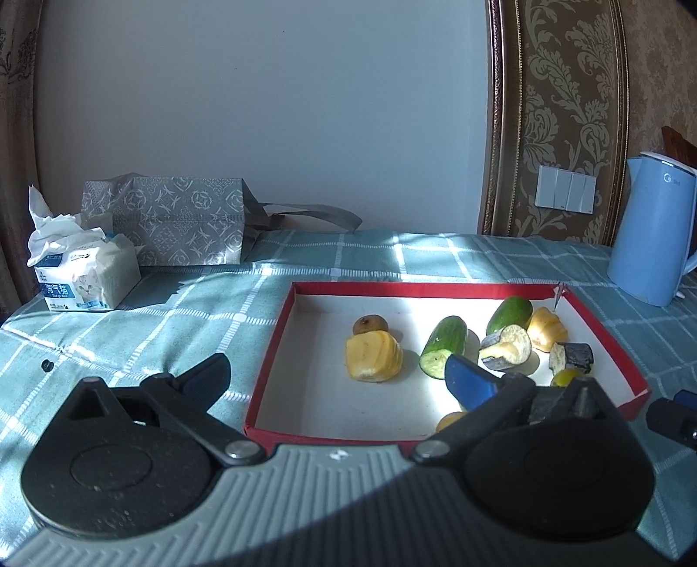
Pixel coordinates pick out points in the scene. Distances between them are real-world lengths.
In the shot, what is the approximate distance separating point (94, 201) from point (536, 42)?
85.9 cm

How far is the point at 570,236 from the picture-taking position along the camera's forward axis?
0.611 meters

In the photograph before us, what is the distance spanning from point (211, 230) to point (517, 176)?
0.576m

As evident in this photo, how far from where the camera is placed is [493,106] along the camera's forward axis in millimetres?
500

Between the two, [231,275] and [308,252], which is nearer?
[231,275]

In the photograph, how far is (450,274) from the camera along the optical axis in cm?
42.2

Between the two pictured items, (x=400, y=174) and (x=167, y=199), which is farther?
(x=400, y=174)

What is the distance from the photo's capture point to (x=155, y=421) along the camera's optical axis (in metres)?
0.079

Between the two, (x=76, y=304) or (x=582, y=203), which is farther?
(x=582, y=203)

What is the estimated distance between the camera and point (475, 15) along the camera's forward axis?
0.464 meters

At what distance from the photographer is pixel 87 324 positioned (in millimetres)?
299

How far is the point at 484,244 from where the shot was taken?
0.522 metres

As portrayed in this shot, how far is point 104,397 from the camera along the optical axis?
0.071m

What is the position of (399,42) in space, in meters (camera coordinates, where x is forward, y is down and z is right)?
(0.532, -0.481, 0.125)

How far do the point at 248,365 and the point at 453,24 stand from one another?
725 millimetres

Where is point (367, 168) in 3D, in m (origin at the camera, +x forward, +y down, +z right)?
(0.657, -0.229, 0.061)

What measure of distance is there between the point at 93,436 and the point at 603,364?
0.359 m

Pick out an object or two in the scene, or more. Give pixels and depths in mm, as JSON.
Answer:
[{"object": "red-walled box", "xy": [270, 349], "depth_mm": 238}, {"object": "tissue pack", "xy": [87, 279], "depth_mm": 299}, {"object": "grey patterned bag", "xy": [174, 227], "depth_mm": 413}, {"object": "small brown fruit", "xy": [370, 325], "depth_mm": 273}]
